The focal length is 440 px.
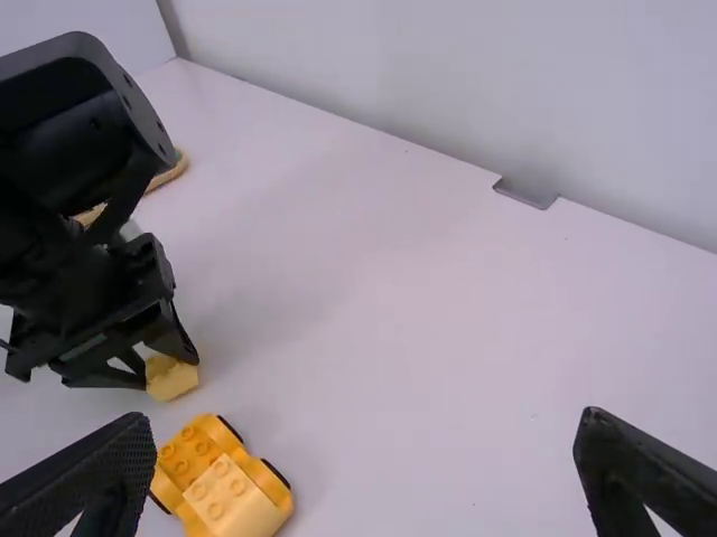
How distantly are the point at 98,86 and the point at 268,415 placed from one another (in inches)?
9.23

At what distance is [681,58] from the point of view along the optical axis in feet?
1.13

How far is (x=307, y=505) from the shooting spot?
0.28 meters

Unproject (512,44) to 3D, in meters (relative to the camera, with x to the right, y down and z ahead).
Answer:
(0.150, -0.226, 0.428)

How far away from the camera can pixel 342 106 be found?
650 mm

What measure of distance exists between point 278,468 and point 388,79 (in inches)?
18.63

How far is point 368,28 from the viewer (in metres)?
0.54

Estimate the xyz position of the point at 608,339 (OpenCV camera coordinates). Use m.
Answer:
(0.194, 0.051, 0.340)

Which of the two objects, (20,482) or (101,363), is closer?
(20,482)

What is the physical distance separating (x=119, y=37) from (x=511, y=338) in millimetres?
833

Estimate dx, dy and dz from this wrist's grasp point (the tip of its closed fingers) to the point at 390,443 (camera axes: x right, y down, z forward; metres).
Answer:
(0.020, 0.082, 0.206)

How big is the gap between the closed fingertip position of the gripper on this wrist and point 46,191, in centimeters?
19.0

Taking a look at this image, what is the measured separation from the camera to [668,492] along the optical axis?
0.07 m

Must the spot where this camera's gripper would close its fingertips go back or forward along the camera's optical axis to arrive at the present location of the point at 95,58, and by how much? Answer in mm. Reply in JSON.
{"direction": "forward", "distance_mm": 91}

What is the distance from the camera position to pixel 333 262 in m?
0.43

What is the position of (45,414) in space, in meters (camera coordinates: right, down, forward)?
(-0.247, 0.111, 0.341)

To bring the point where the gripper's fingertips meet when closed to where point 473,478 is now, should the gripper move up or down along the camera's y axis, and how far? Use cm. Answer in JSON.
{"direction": "down", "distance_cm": 9.7}

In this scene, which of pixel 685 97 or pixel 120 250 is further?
pixel 685 97

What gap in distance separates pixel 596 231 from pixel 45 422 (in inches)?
19.95

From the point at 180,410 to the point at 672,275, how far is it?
423mm

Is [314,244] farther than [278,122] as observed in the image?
No

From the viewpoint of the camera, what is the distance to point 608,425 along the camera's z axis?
8.2 cm

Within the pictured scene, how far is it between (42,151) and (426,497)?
10.96 inches

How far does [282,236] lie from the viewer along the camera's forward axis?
1.510 feet

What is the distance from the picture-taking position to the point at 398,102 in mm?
572

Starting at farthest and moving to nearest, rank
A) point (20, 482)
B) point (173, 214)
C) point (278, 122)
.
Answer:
point (278, 122) > point (173, 214) > point (20, 482)

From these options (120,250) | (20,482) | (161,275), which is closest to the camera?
(20,482)
